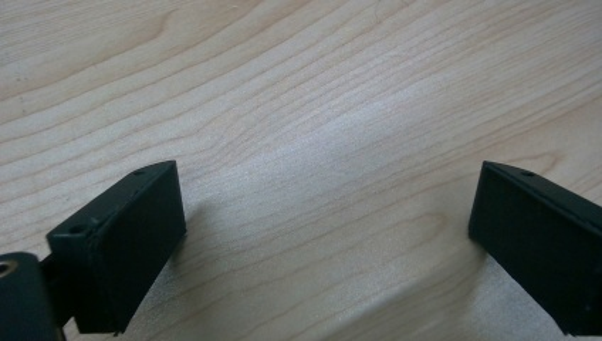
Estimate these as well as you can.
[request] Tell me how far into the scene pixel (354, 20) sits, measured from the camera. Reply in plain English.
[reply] Roughly 0.134 m.
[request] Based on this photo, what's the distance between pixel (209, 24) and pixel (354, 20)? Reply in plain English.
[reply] About 0.063 m, straight-line.
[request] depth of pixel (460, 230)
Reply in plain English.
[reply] It's about 0.096 m away.
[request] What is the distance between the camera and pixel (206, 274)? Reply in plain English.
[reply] That's 0.090 m.
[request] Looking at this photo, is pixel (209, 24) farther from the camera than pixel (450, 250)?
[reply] Yes
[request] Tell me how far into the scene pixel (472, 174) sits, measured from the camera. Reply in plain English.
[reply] Close to 0.103 m.
